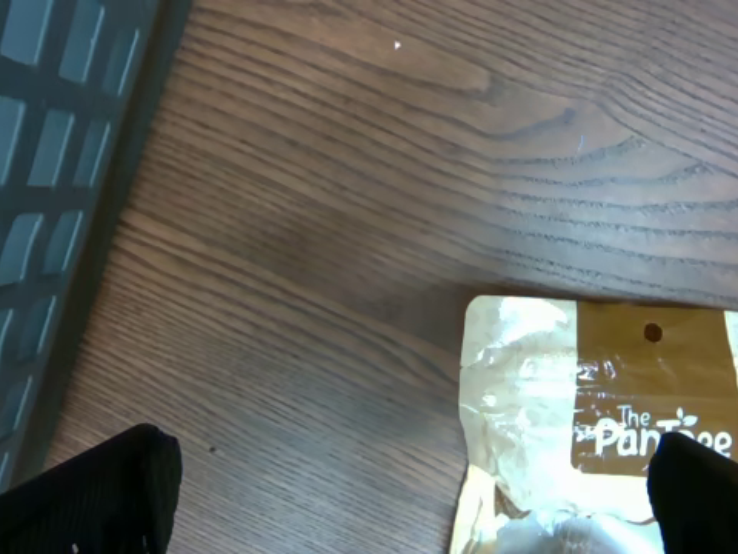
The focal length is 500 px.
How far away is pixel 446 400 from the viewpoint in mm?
238

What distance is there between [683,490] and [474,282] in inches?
6.04

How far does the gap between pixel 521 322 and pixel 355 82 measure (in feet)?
0.428

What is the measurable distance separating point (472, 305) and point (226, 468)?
0.156m

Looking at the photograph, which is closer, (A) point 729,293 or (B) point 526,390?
(B) point 526,390

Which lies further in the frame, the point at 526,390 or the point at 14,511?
the point at 526,390

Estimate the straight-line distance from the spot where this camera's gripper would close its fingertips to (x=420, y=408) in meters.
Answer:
0.150

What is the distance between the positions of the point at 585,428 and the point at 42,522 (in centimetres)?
17.1

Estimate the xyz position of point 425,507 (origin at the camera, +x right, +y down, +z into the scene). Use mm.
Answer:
(28, 114, 246)

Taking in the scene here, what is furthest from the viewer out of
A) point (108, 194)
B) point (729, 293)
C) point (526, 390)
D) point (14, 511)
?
point (108, 194)

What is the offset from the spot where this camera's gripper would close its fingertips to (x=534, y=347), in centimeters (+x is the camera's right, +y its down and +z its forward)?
(5.6, -0.8, 8.9)

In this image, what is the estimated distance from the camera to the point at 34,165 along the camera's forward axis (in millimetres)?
169

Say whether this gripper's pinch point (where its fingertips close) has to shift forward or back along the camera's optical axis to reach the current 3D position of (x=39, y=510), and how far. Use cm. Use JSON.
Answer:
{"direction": "back", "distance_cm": 2.7}

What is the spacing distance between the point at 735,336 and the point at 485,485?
0.129m

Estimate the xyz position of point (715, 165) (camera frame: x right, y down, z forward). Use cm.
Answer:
(15.2, -4.9, 20.7)

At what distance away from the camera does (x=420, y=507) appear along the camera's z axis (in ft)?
0.807

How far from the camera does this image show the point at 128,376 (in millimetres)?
263

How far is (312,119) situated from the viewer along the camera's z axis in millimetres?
233

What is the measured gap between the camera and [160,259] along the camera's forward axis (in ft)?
0.829

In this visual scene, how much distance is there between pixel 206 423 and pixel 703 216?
0.256m

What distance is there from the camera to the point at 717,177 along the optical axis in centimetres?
20.7

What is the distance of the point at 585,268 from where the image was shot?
22.1cm

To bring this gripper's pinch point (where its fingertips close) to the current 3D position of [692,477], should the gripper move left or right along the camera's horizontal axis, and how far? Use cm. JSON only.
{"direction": "right", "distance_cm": 4.7}

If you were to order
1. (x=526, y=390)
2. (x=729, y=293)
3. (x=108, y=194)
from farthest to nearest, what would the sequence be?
(x=108, y=194) → (x=729, y=293) → (x=526, y=390)

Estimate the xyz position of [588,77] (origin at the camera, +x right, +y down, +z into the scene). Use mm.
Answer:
(96, -87, 212)

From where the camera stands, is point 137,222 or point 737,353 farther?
point 137,222

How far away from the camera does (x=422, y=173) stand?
228mm
